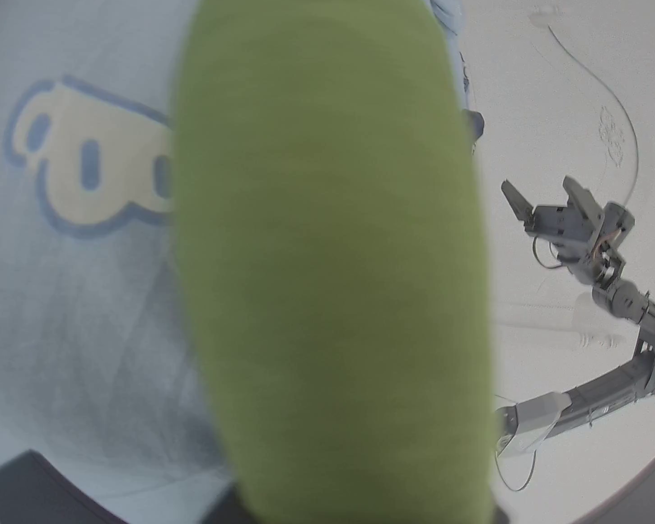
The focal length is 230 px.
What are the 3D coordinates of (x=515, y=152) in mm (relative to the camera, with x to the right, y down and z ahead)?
(631, -381, 603)

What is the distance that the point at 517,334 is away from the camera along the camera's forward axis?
61.2cm

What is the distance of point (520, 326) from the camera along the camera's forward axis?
0.609 metres

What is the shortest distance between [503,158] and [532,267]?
1.264 feet

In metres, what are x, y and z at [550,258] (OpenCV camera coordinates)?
(0.711, -0.015, 0.553)

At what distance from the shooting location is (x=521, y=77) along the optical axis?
1.787 feet

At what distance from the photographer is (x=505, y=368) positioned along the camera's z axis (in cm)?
62.0

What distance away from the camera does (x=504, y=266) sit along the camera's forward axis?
647 millimetres

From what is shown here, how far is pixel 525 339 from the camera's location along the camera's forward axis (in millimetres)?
593

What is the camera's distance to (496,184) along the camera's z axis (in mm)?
652

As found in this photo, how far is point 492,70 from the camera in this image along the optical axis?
0.612m

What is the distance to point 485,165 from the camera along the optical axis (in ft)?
2.214

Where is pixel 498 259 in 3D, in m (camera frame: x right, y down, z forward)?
(0.570, -0.011, 0.661)
